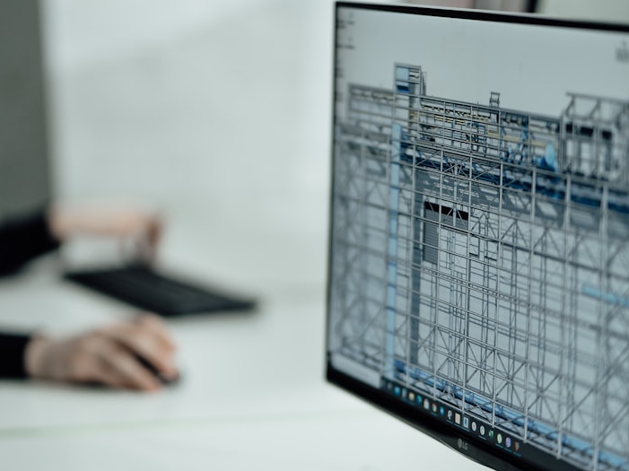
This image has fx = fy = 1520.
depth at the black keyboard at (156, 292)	8 feet
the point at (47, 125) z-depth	11 feet
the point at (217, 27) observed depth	10 feet
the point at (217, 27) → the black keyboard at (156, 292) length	3 feet
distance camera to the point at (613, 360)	5 feet
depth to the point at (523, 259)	5 feet
